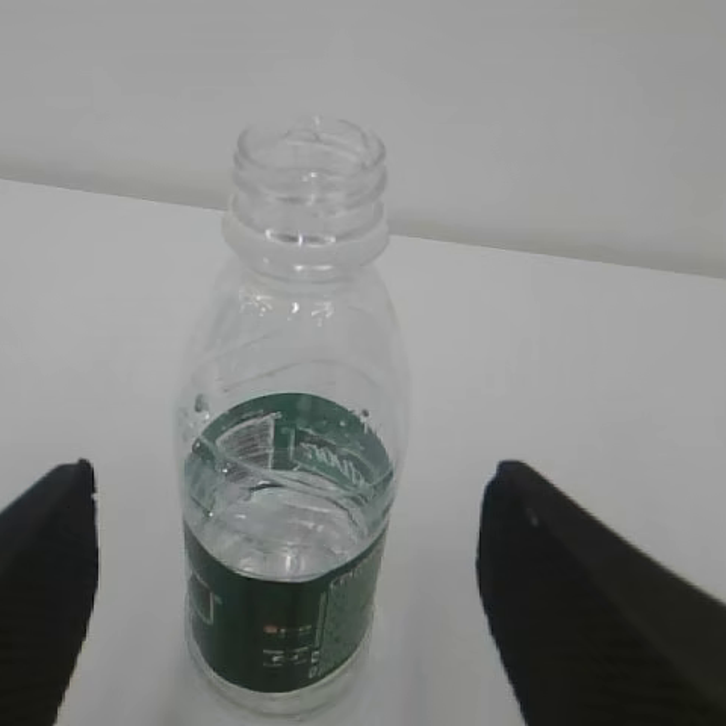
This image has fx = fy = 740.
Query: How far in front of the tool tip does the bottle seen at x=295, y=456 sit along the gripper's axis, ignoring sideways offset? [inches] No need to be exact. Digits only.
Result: 2
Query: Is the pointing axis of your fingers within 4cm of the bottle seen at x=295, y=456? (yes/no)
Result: yes
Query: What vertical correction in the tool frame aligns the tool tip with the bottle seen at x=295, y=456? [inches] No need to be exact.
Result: down by 1
